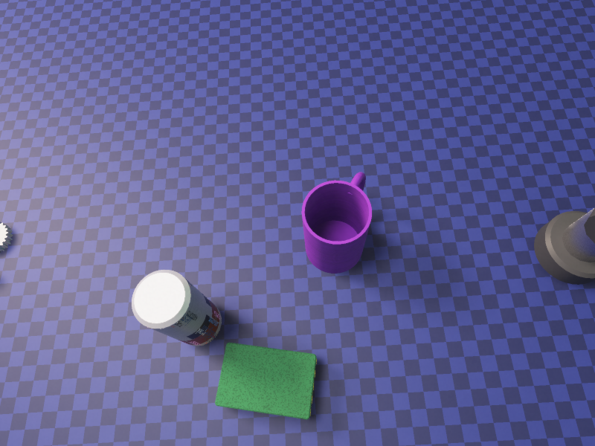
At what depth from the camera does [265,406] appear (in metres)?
0.427

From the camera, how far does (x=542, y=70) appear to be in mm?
609

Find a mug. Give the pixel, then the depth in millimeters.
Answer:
[336, 222], 530 millimeters

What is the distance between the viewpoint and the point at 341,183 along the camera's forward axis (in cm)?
43.9

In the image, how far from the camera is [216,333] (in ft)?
1.566

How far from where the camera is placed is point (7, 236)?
21.46 inches

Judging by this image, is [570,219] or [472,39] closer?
[570,219]

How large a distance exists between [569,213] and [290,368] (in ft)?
1.187

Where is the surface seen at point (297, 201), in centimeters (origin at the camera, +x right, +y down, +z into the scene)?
(0.0, -2.8, 54.9)

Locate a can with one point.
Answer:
(175,308)

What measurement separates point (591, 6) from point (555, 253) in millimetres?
444

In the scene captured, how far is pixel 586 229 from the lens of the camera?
407mm

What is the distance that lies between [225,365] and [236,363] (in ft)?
0.036

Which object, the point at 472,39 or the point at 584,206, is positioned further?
the point at 472,39

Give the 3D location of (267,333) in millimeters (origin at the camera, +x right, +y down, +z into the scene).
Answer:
(-35, 127, 486)

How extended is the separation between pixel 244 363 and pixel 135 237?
22.1 cm

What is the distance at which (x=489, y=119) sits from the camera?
1.910ft

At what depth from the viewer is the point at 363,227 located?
0.479 meters

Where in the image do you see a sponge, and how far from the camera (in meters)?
(267, 380), 0.436 meters

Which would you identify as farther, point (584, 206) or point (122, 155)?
point (122, 155)
